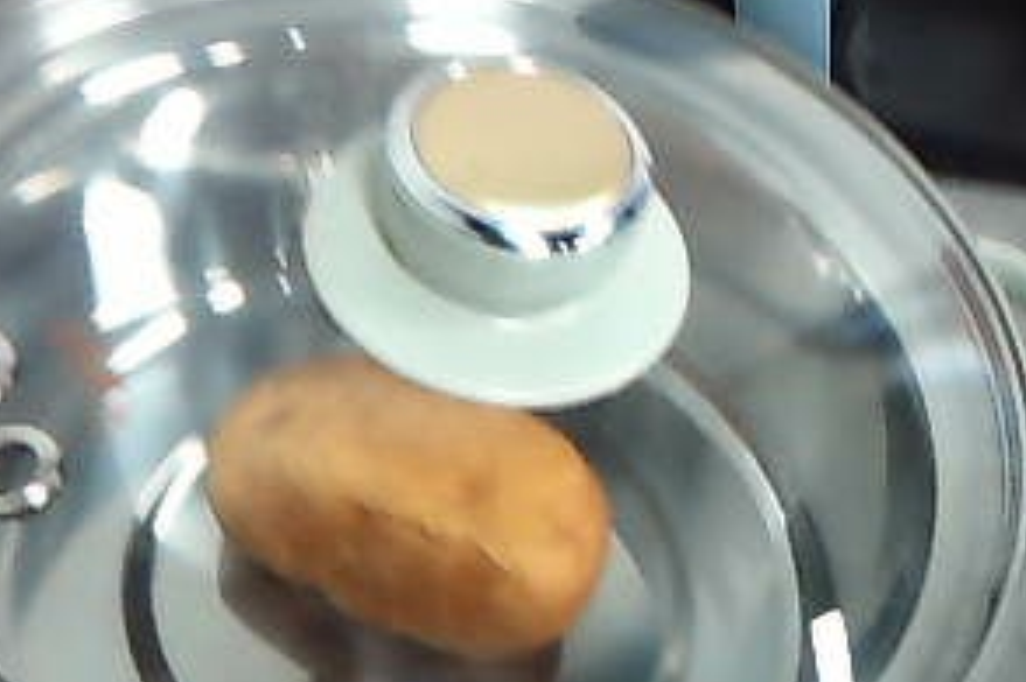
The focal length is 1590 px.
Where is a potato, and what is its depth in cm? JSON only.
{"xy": [439, 515], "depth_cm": 34.2}
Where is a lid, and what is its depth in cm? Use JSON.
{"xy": [75, 236], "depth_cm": 33.9}
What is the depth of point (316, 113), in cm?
37.0
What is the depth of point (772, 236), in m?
0.393
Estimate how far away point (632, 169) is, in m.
0.278
